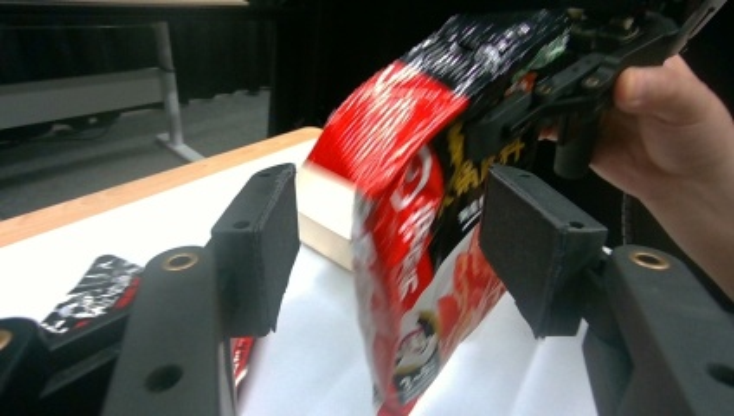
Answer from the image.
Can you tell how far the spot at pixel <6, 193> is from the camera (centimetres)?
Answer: 140.8 cm
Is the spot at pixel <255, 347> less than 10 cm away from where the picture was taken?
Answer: nope
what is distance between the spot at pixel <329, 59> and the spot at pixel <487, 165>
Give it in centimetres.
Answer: 137.3 cm
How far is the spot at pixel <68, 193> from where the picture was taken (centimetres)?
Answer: 146.4 cm
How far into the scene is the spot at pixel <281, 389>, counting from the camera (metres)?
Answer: 0.280 m
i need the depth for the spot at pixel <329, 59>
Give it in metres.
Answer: 1.442 m
